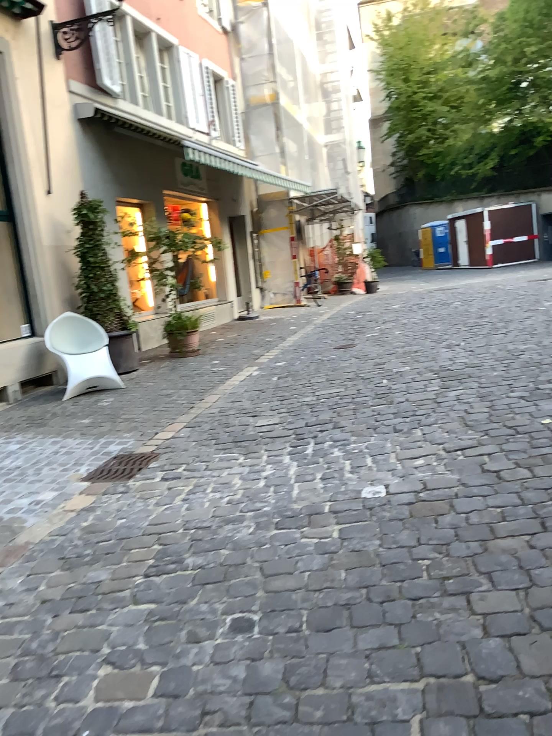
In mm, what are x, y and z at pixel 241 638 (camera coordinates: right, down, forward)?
(-117, 980, 2150)

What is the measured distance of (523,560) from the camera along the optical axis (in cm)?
227

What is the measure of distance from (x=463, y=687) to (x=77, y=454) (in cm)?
353

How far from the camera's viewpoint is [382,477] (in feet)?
11.0

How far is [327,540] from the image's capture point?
2721 millimetres

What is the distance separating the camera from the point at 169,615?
2.37 meters

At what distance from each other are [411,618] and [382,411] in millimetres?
2577

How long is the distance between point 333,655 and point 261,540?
2.97 feet

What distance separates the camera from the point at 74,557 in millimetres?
3025

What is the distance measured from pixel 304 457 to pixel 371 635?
6.32 ft

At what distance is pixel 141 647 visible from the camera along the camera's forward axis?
2.20 meters

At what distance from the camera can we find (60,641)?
2.34 m

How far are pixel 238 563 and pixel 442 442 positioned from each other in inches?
62.5

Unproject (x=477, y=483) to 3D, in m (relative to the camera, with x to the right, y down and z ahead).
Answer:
(1.00, 0.61, 3.01)

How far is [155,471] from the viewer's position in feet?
13.6

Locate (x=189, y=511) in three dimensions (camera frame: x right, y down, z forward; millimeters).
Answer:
(-465, 830, 3338)

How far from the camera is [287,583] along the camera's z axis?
95.9 inches
